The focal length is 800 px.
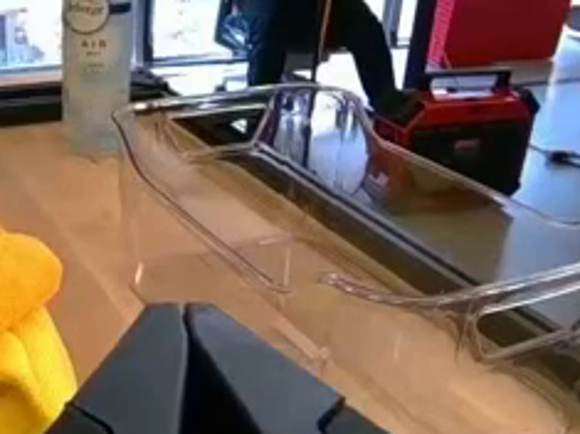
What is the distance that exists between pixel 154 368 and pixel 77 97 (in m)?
0.632

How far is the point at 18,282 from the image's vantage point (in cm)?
33.4

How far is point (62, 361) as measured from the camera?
350mm

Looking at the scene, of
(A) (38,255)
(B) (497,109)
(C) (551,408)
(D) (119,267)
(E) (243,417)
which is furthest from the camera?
(B) (497,109)

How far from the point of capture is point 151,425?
7.0 cm

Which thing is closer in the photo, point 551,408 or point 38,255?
point 38,255

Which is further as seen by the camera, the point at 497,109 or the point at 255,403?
the point at 497,109

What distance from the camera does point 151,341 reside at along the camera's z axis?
90 millimetres

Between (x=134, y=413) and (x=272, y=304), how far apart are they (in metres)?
0.424

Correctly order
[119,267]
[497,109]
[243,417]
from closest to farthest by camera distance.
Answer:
1. [243,417]
2. [119,267]
3. [497,109]

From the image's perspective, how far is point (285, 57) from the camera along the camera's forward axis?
2.945 metres

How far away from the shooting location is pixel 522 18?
3.921m

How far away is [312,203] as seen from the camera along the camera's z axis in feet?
2.053

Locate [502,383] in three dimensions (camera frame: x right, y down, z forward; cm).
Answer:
(10.5, 8.5, 44.5)

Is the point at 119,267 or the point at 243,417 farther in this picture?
the point at 119,267

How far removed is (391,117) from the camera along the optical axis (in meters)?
2.859

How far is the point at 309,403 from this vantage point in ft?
0.255

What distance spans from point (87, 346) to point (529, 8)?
3.825m

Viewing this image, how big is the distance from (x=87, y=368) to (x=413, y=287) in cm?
22.1

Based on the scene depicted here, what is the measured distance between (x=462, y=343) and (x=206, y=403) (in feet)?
1.315

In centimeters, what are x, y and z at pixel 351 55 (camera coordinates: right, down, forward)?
(20.5, -57.6, 295.9)

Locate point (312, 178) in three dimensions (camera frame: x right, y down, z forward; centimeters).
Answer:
(1.4, -3.0, 64.8)
